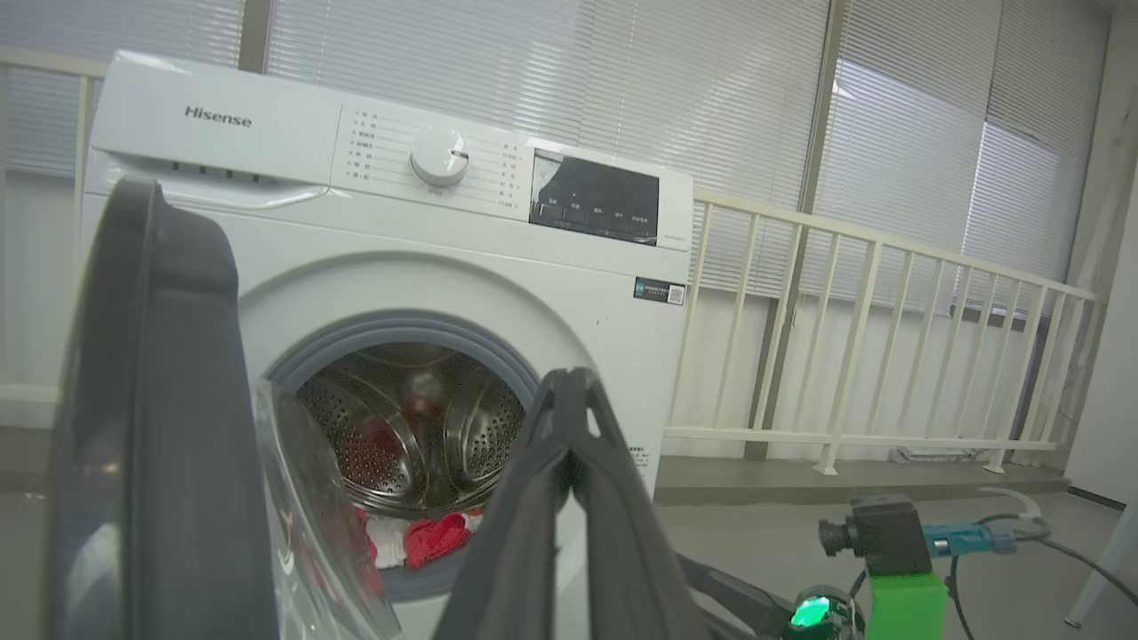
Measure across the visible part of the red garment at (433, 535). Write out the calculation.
Physical size ≈ 7.9 cm
Edges: (406, 549), (465, 521)
Size in pixels = √((465 − 406)² + (549 − 521)²) = 65 px
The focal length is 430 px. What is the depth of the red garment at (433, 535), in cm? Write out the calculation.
Distance from the camera = focal length × physical size ÷ size in pixels = 430 × 7.9 ÷ 65 = 52.3 cm
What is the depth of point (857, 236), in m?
1.529
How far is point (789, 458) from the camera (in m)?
1.875
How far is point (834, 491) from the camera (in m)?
1.635
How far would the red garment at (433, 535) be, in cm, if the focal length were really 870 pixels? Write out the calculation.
Distance from the camera = focal length × physical size ÷ size in pixels = 870 × 7.9 ÷ 65 = 105.7 cm
